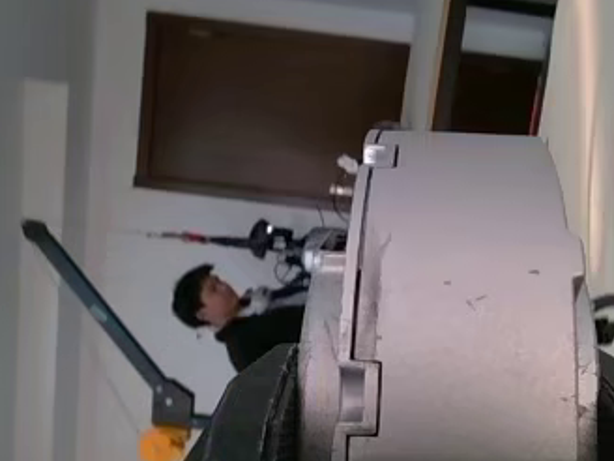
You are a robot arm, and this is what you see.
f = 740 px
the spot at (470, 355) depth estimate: 7.9cm
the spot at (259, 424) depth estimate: 7.6cm
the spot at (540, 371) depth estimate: 7.8cm
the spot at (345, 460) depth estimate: 7.6cm
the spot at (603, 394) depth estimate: 8.2cm
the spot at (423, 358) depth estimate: 7.9cm
